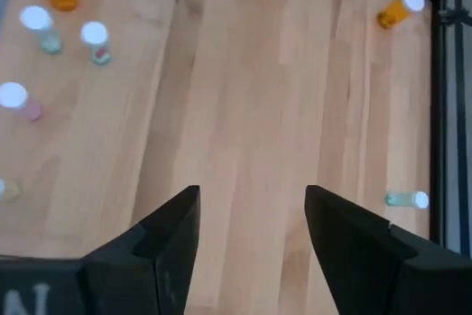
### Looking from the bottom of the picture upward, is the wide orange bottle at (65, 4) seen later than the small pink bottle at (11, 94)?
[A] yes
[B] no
A

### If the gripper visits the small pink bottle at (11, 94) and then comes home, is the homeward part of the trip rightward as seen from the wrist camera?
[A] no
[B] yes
B

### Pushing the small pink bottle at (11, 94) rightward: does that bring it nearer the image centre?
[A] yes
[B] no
A

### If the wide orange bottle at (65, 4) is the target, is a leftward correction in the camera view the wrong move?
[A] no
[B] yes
A

